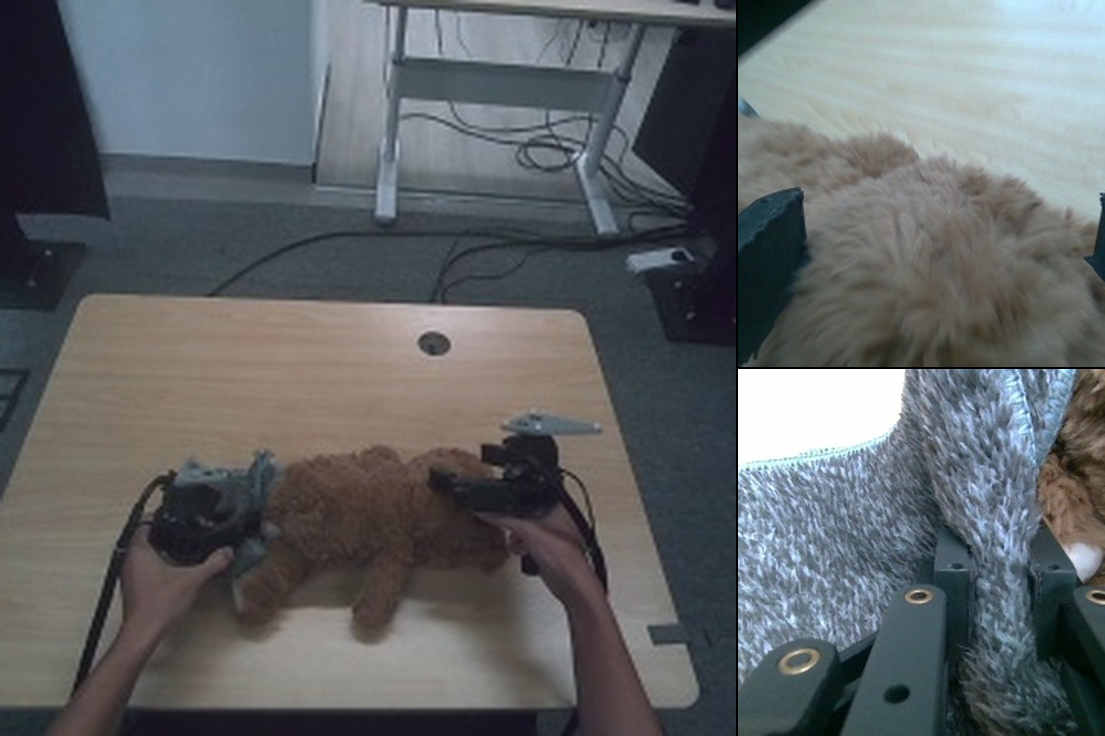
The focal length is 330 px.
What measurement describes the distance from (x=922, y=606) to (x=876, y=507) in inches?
3.47

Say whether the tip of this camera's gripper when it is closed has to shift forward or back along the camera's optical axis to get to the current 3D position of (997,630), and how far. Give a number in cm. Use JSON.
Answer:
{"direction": "back", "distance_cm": 2.3}

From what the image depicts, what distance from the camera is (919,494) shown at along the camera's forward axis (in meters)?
0.143

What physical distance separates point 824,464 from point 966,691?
124mm

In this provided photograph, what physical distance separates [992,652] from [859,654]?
1.28 inches

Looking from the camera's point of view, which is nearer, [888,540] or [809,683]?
[809,683]

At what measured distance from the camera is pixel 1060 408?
0.306ft

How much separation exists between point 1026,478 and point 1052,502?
1.42 inches

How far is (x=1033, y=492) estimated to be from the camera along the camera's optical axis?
0.091 meters

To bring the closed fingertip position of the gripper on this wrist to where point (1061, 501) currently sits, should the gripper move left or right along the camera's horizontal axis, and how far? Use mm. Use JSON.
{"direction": "right", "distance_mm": 32}

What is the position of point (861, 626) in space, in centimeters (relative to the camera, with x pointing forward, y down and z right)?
(14.1, 3.0, -2.4)

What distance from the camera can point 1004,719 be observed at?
0.266 feet

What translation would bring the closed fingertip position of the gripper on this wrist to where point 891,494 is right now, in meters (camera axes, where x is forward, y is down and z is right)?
(0.045, -0.021, -0.033)

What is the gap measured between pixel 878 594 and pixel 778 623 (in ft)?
0.128

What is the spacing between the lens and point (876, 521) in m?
0.153

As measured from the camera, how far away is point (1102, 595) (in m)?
0.073

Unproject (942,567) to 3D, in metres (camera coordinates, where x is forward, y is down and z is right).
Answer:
(0.085, 0.004, 0.006)

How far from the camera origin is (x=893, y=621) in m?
0.070

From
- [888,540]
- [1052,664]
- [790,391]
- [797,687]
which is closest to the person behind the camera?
[797,687]

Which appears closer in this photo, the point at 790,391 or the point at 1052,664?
the point at 1052,664

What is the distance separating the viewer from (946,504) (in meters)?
0.098

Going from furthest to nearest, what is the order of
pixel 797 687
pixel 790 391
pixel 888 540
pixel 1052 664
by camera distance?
1. pixel 790 391
2. pixel 888 540
3. pixel 1052 664
4. pixel 797 687

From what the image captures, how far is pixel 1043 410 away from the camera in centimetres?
9.2

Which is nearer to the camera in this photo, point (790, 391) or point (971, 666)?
point (971, 666)

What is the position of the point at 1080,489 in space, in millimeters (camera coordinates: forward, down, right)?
(116, -24, 59)

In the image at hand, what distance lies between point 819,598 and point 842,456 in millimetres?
69

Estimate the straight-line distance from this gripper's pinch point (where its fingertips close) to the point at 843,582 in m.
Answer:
0.073
